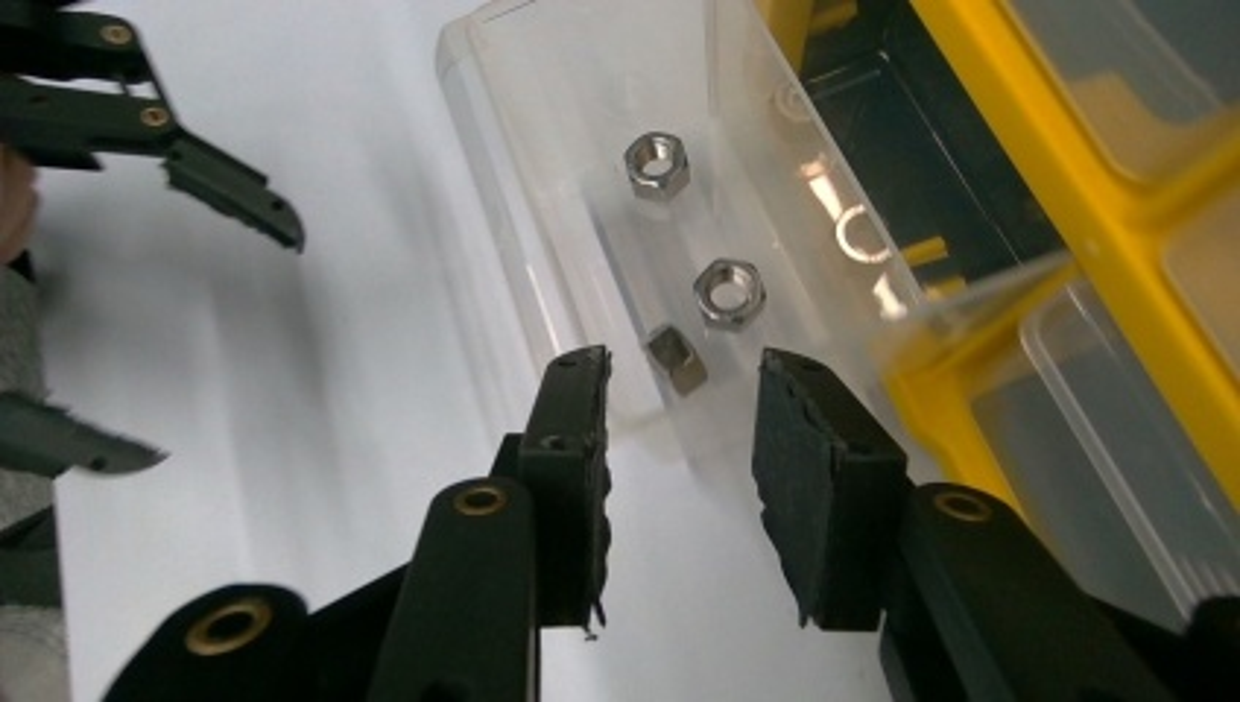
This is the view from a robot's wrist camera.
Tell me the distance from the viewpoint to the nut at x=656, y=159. 23.0 cm.
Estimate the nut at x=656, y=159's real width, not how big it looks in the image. 2.2 cm.
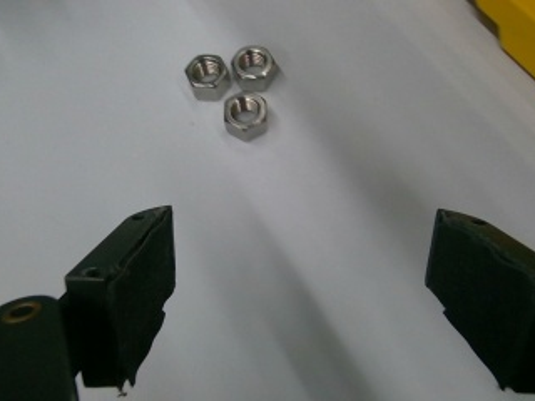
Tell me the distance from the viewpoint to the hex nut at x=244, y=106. 19.1 cm.
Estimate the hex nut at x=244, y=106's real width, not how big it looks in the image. 2.1 cm.
